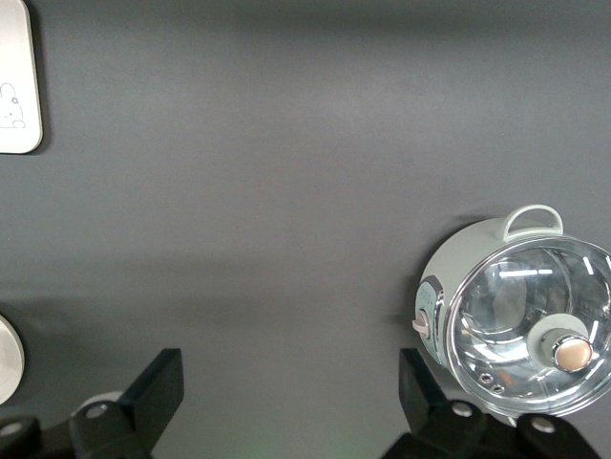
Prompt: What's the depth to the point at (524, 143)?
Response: ~0.53 m.

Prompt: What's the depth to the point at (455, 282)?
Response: ~0.46 m.

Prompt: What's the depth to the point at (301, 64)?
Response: ~0.52 m.

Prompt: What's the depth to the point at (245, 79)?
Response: ~0.52 m.

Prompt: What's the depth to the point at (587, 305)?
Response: ~0.49 m.

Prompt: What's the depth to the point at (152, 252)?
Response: ~0.57 m.

